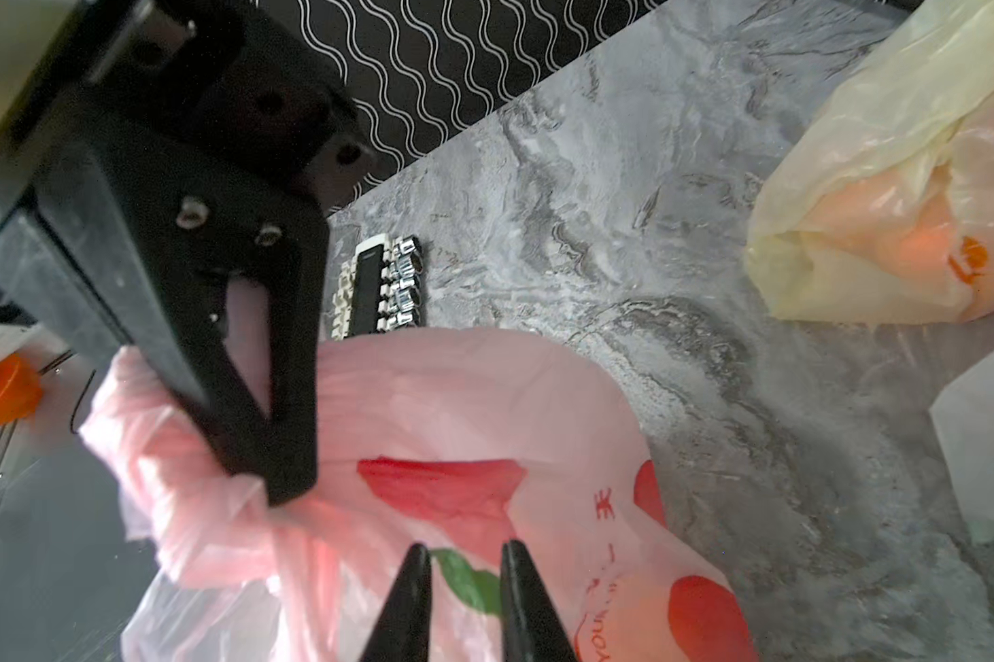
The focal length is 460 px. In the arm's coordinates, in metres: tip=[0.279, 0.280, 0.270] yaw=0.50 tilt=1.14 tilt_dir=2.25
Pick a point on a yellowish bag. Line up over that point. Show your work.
Yellowish bag: at (929, 205)
Where the gripper would land: (488, 581)
Offset right in the picture ≈ 0.224 m
Offset up in the picture ≈ 0.190 m
Picture right, in the arm's axes = (cos(yaw), sin(yaw)) = (cos(0.50), sin(0.50)) = (0.878, 0.479)
Picture up, in the arm's axes = (-sin(yaw), cos(yaw)) = (-0.479, 0.878)
Move = offset right · picture right + offset up · picture up = 0.224 · (0.878, 0.479) + 0.190 · (-0.479, 0.878) = (0.106, 0.274) m
Target = tip + move = (0.279, 0.280) + (0.106, 0.274) = (0.385, 0.554) m
Length of the move = √(0.106² + 0.274²) = 0.294 m
Lined up to begin with (within 0.02 m)? 0.294 ≥ 0.02, so no
